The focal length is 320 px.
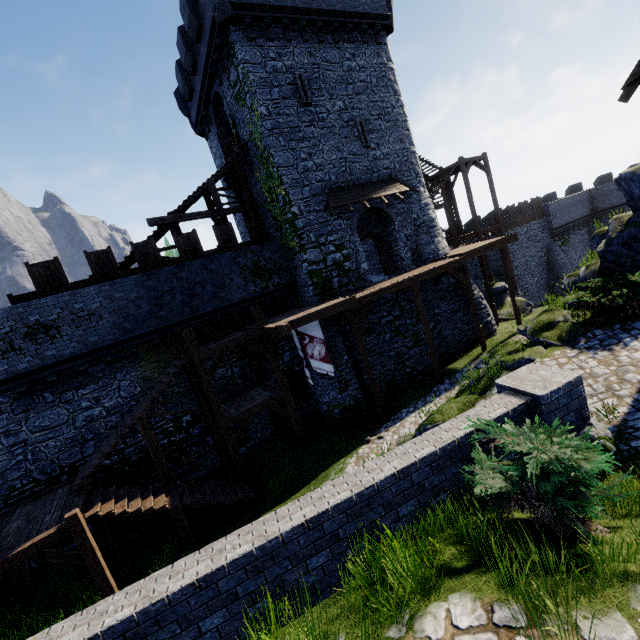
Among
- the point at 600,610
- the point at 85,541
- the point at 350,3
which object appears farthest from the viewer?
the point at 350,3

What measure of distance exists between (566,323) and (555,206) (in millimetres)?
27399

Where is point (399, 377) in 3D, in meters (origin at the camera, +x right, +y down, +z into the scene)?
(4.43, 3.21, 17.84)

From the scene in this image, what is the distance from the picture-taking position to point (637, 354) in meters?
9.05

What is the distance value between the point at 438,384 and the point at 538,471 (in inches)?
563

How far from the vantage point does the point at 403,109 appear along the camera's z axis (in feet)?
64.5

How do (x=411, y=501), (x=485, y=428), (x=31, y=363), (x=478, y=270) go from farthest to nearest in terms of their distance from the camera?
(x=478, y=270)
(x=31, y=363)
(x=411, y=501)
(x=485, y=428)

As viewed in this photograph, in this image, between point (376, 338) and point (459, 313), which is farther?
point (459, 313)

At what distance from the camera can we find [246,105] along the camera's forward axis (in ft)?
53.1

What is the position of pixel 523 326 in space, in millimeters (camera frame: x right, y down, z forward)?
(8898, 284, 13992)

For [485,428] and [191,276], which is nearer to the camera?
[485,428]

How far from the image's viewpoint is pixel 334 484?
496cm

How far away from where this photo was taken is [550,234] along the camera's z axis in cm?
3272

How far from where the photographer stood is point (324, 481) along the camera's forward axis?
12.0 metres

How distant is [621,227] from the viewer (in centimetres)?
1330

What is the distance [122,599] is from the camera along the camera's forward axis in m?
4.10

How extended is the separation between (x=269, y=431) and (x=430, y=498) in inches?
560

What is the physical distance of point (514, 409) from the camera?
543cm

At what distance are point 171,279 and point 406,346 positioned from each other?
12.9 m

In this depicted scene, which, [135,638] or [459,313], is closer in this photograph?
[135,638]

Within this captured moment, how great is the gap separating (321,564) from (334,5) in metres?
23.7

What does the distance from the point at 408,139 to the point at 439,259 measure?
7.67m

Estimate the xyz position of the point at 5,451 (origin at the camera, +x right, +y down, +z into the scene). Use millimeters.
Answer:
(-12239, 5117, 12453)
